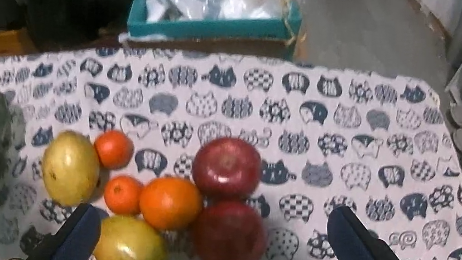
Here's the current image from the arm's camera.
how wide would u say the orange at 170,202 is
a. 0.033 m
b. 0.018 m
c. 0.060 m
Answer: c
the teal box at 208,28 or the orange at 170,202 nearer to camera
a. the teal box
b. the orange
Answer: b
Can you tell how far the red apple at 228,233 is from the camera?
a. 1.910 m
b. 0.462 m
c. 0.940 m
d. 0.227 m
Answer: d
